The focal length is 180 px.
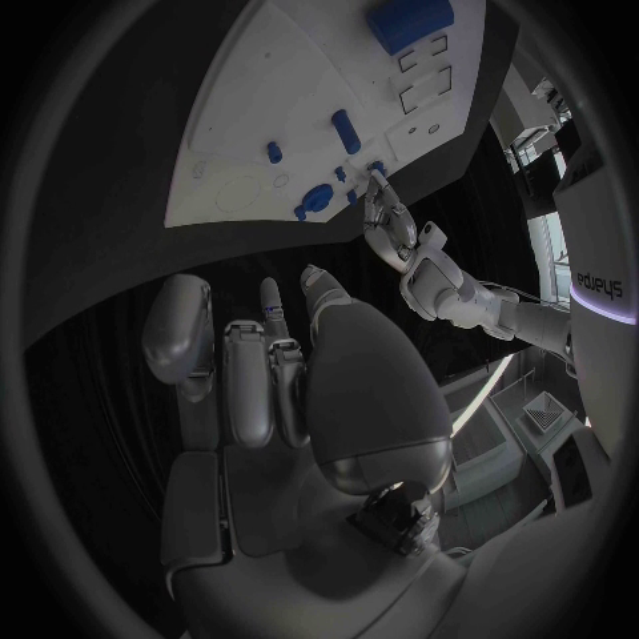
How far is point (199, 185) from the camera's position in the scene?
148 mm

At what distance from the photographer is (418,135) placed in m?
0.202

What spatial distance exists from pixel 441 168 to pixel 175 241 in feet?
2.153

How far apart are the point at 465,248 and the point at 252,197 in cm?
166.7

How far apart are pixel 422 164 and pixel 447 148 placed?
0.241ft

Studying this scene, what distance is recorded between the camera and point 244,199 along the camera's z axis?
214 millimetres

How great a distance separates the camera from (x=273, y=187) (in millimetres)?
224

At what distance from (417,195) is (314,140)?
584mm

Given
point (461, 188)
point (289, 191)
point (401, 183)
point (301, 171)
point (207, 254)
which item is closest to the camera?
point (301, 171)

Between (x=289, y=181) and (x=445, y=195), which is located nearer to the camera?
(x=289, y=181)

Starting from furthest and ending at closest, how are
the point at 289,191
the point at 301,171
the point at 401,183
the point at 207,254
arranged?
1. the point at 401,183
2. the point at 207,254
3. the point at 289,191
4. the point at 301,171

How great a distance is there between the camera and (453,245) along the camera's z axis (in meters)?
1.160

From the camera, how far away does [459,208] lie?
1.070m

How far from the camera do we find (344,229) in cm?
62.1

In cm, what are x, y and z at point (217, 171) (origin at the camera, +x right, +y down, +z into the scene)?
(-10.3, -12.5, 14.7)

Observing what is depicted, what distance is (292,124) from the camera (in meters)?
0.126

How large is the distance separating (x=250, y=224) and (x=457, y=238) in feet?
5.211

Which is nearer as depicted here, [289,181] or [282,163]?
[282,163]

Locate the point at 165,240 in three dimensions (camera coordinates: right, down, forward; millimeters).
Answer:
(-212, -90, 190)

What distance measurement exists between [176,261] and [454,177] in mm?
873

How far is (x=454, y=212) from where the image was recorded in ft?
3.576

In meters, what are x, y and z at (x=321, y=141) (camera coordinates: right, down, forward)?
(0.007, -0.160, 0.163)

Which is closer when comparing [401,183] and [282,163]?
[282,163]
